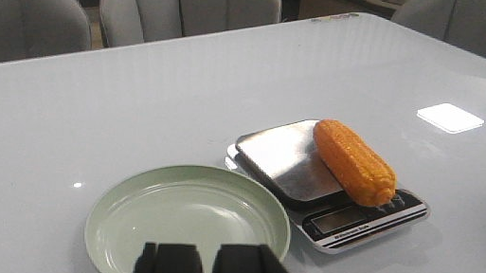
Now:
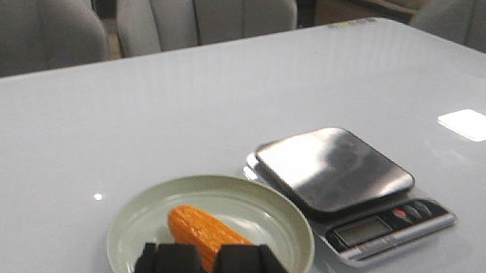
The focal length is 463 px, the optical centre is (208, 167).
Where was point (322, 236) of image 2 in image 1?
[299, 225]
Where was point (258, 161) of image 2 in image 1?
[238, 152]
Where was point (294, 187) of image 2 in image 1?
[272, 177]
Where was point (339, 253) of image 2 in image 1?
[315, 241]
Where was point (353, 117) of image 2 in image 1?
[333, 109]
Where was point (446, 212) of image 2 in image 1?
[419, 202]
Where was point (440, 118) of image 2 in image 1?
[419, 111]
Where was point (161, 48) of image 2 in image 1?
[144, 39]
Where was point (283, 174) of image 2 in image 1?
[263, 165]
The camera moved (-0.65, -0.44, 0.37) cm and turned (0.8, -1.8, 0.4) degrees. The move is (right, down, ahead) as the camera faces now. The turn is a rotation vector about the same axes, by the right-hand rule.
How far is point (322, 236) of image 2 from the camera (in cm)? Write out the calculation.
Same point in image 1: (299, 225)
Lens distortion: small
Corrected for the turn = (299, 225) rotated by (-0.8, 1.8, -0.4) degrees = (315, 231)
Parallax in x = 315 - 322 = -7 px, too small to triangulate
Depth by eye: about 44.9 cm
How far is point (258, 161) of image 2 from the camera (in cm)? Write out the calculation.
Same point in image 1: (238, 152)
Lens distortion: small
Corrected for the turn = (238, 152) rotated by (-0.8, 1.8, -0.4) degrees = (253, 158)
Parallax in x = 253 - 258 = -5 px, too small to triangulate
Depth by eye: about 54.5 cm
